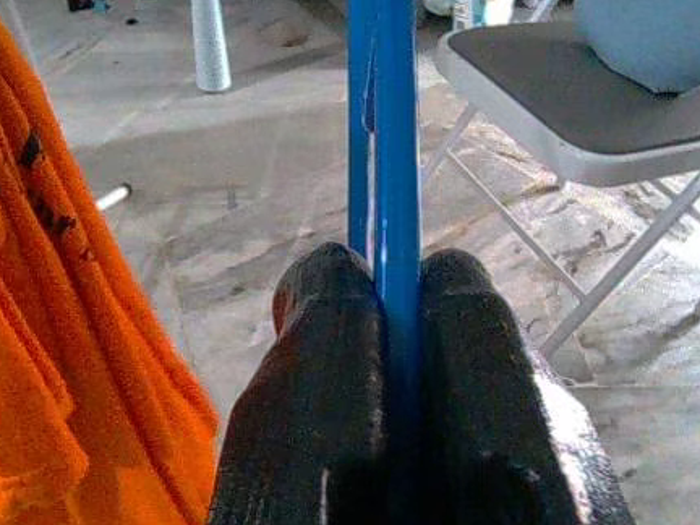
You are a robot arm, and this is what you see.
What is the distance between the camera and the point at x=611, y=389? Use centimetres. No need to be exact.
96 centimetres
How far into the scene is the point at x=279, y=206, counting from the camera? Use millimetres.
1235 millimetres
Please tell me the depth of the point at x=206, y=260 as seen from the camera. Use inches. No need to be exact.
44 inches
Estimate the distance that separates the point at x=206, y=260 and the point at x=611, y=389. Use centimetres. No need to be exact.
68 centimetres
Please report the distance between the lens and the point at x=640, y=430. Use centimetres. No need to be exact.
92 centimetres
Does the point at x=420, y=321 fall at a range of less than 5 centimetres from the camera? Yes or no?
no
